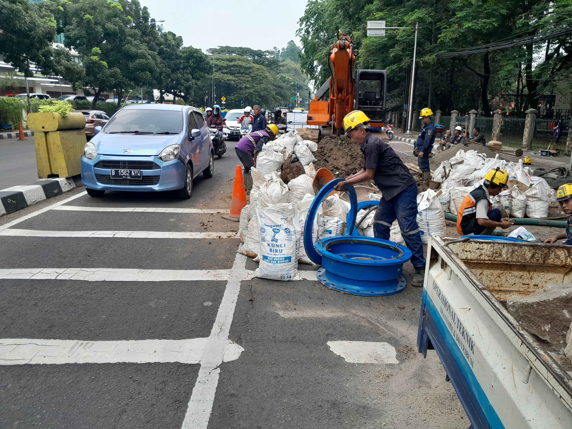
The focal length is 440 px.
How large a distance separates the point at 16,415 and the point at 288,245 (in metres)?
2.80

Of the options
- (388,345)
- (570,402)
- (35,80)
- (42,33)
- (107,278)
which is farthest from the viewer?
(35,80)

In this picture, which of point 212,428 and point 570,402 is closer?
point 570,402

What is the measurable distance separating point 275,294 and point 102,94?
231 feet

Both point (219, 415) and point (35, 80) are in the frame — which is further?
point (35, 80)

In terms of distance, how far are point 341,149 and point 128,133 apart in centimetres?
530

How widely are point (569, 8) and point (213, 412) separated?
2062 cm

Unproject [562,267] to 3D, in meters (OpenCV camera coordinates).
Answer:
(1.76, 0.34, 2.82)

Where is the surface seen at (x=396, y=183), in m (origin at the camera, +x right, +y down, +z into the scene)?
(1.22, -0.34, 4.89)

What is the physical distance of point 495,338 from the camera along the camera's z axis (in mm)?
1840

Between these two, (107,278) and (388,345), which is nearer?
(388,345)

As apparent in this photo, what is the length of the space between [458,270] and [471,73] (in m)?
39.2

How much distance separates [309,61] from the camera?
41438mm

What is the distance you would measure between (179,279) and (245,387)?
2099 mm

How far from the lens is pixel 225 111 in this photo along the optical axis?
4484cm

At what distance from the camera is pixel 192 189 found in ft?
31.1

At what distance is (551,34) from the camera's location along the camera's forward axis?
56.9ft

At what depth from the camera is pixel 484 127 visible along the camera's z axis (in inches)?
1059

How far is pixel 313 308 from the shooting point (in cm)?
424

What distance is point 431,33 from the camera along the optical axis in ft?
101

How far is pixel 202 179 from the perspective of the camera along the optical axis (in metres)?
11.2

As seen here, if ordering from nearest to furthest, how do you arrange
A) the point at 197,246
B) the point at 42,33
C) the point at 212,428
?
the point at 212,428, the point at 197,246, the point at 42,33

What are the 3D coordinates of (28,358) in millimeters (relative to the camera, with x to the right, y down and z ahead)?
(-1899, 1065, 3275)
